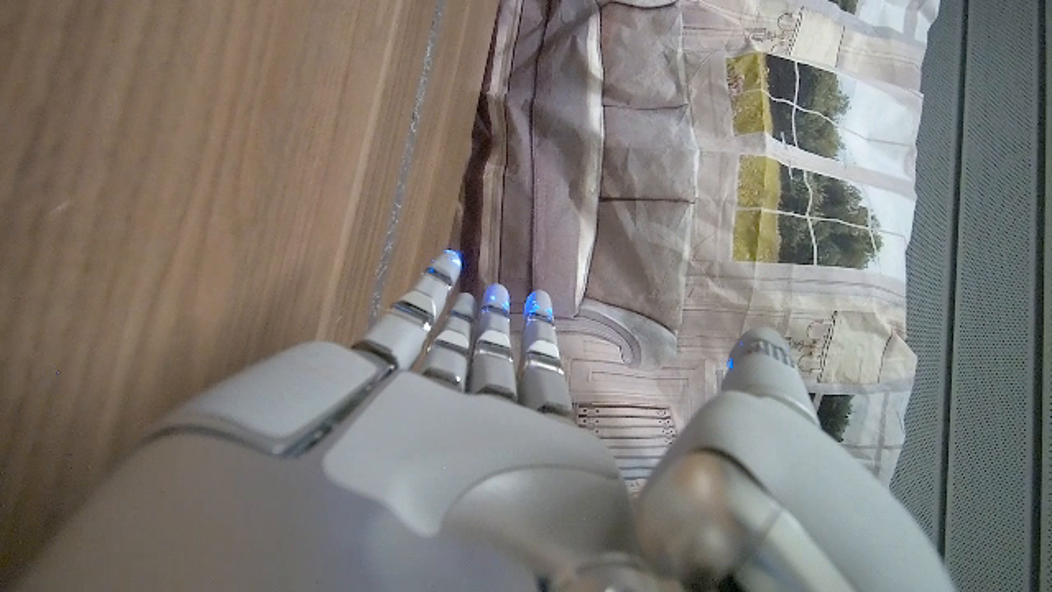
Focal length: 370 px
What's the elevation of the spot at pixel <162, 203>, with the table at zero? It's 0.0 centimeters up.
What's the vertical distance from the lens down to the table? The camera is at 11.8 centimeters.
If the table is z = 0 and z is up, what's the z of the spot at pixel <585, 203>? Its height is 20.5 centimeters.
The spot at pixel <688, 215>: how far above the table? Its height is 36.2 centimeters.
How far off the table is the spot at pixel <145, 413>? It's 0.0 centimeters up.
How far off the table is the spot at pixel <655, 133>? It's 29.3 centimeters up.
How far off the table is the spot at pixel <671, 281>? It's 36.0 centimeters up.
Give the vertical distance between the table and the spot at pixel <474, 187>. Its height is 2.3 centimeters.
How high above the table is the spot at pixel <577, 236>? Its height is 20.1 centimeters.
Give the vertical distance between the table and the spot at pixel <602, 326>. It's 26.3 centimeters up.
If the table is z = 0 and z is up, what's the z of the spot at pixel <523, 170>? Its height is 9.7 centimeters.
